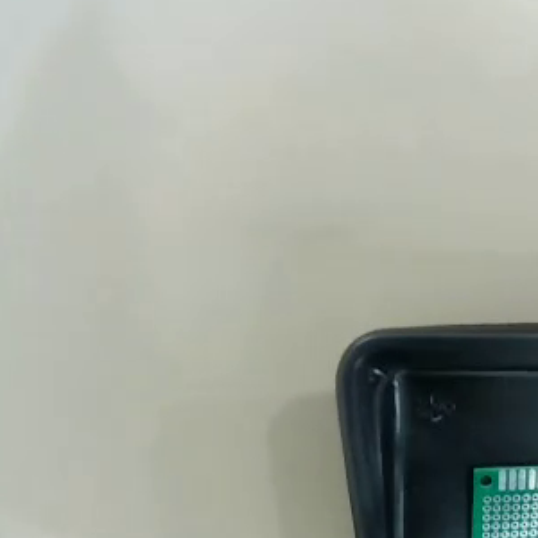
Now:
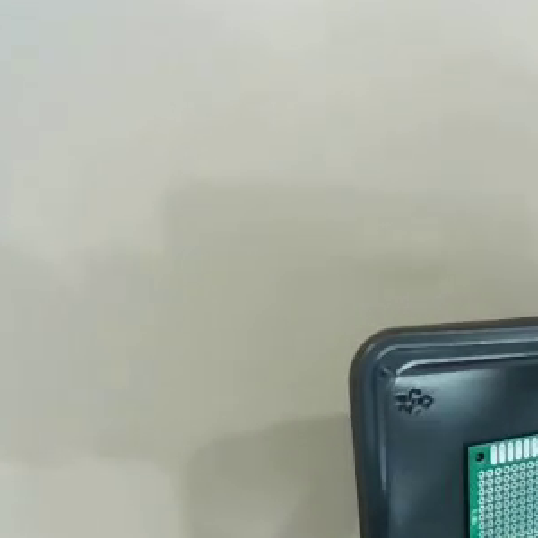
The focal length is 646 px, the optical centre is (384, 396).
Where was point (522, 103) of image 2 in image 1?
[458, 28]
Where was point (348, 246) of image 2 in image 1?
[237, 210]
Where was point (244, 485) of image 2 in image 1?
[131, 491]
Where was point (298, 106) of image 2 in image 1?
[181, 55]
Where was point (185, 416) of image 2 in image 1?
[66, 407]
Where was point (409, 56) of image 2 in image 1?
out of view
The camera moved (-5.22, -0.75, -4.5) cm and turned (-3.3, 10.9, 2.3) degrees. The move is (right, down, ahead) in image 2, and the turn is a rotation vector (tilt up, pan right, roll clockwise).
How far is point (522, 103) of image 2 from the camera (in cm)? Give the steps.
Match in image 1: (458, 28)
Lens distortion: too large to triangulate
Depth: about 17.5 cm
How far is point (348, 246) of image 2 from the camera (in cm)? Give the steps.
Match in image 1: (237, 210)
Lens distortion: too large to triangulate
Depth: about 17.6 cm
